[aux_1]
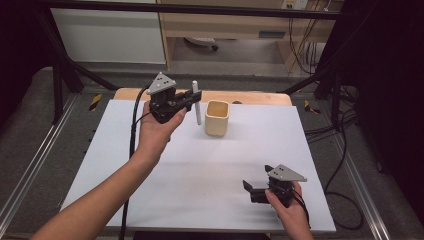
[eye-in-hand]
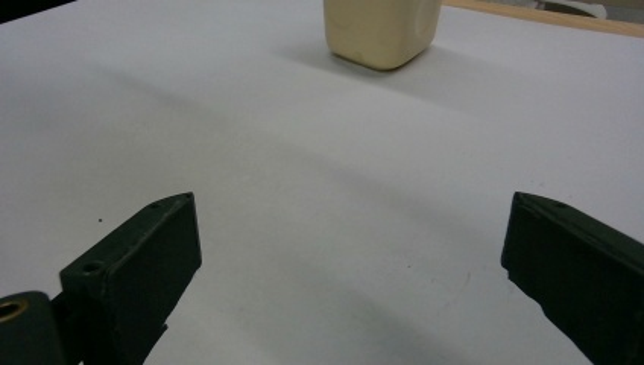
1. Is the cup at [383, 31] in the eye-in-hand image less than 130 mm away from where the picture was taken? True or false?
false
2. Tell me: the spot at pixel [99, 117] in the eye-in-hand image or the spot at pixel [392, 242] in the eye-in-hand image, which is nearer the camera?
spot at pixel [392, 242] in the eye-in-hand image
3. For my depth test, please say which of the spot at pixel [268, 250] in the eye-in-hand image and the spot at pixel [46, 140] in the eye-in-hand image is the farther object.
spot at pixel [46, 140] in the eye-in-hand image
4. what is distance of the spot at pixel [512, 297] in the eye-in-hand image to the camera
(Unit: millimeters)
144
